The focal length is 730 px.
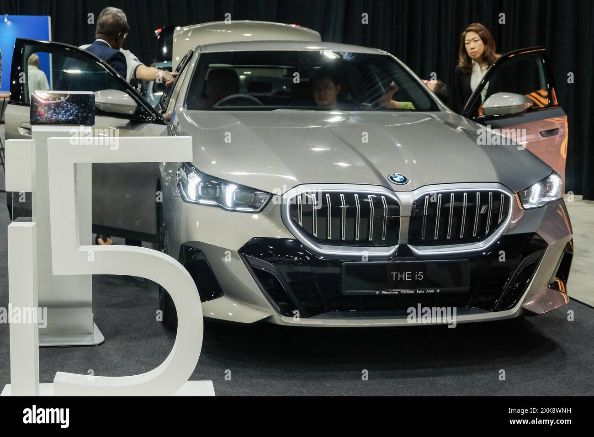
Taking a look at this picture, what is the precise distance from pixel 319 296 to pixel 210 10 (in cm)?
696

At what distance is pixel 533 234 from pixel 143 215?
1.59 metres

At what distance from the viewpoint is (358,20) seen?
8.82 metres

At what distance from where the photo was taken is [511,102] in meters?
3.26

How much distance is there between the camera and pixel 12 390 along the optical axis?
186 cm

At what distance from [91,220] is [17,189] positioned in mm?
1028

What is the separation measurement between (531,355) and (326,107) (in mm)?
1378

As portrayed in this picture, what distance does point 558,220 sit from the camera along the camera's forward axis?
8.76 feet

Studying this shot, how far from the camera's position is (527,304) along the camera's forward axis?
2.60m

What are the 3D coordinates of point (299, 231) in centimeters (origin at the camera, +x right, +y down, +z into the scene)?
(1, 4, 241)

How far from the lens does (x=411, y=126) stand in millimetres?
2971

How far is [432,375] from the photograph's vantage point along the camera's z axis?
101 inches

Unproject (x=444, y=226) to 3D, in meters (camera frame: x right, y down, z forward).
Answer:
(0.50, 0.03, 2.48)

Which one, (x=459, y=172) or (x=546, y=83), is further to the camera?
(x=546, y=83)

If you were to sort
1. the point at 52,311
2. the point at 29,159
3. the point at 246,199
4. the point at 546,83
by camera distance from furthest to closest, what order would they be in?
the point at 546,83, the point at 52,311, the point at 246,199, the point at 29,159

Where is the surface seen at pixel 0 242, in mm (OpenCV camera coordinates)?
(-1905, 154, 4711)

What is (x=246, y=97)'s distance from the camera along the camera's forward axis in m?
3.43

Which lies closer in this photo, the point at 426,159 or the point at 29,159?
the point at 29,159

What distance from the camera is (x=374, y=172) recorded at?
98.2 inches

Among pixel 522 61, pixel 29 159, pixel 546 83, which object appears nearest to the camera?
pixel 29 159

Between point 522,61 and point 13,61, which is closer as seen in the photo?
point 13,61

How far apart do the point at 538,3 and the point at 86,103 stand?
256 inches

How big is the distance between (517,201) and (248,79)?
333cm
